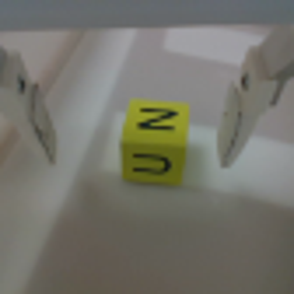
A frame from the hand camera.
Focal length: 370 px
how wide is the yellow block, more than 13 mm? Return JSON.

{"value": true}

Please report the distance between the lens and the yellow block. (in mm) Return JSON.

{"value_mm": 200}

